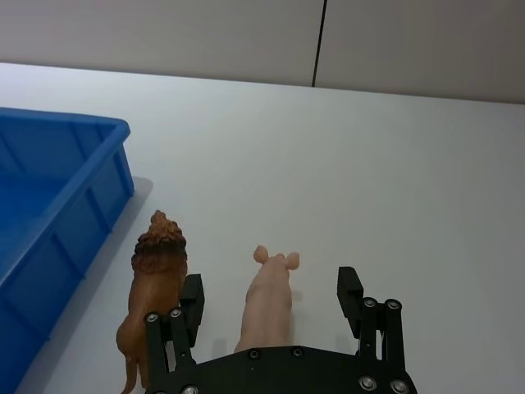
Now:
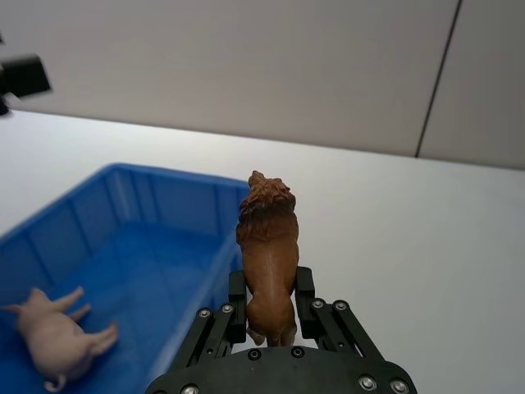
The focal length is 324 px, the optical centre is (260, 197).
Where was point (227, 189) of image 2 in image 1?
[85, 126]
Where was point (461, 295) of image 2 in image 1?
[331, 215]
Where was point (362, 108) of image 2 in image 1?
[253, 36]
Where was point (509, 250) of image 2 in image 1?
[381, 170]
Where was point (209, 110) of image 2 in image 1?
[88, 42]
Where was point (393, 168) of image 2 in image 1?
[287, 99]
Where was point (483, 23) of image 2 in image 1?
out of view
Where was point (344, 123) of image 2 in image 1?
[238, 53]
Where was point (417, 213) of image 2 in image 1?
[304, 141]
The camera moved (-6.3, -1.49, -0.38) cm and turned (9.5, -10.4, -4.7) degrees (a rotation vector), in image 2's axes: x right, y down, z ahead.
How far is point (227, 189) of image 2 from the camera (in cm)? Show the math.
Match in image 1: (85, 126)
Lens distortion: small
Without the rotation = (85, 126) rotated by (-9.5, 10.4, 4.7) degrees = (162, 174)
Parallax in x = 162 − 227 = -65 px
Pixels from centre = 162 − 260 = -98 px
Depth = (focal length × move right − pixels from centre × move ahead) ÷ parallax = (324 × (-6.3) − (-98) × (-0.38)) ÷ (-65) = (-2041.2 − 37.24) ÷ (-65) = -2078.44 ÷ (-65) = 32.0 cm
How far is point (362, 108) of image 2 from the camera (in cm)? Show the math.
Match in image 1: (253, 36)
Lens distortion: small
Without the rotation = (253, 36) rotated by (-9.5, 10.4, 4.7) degrees = (321, 99)
Parallax in x = 321 − 362 = -41 px
Pixels from centre = 321 − 260 = 61 px
Depth = (focal length × move right − pixels from centre × move ahead) ÷ parallax = (324 × (-6.3) − 61 × (-0.38)) ÷ (-41) = (-2041.2 − (-23.18)) ÷ (-41) = -2018.02 ÷ (-41) = 49.2 cm
